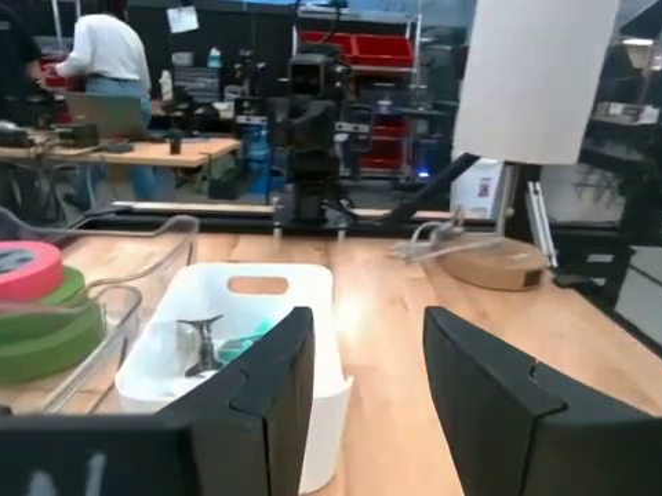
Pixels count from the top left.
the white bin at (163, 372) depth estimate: 33.4 centimetres
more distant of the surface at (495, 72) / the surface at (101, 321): the surface at (495, 72)
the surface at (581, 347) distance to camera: 46.1 centimetres
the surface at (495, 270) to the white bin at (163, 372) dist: 44.8 centimetres
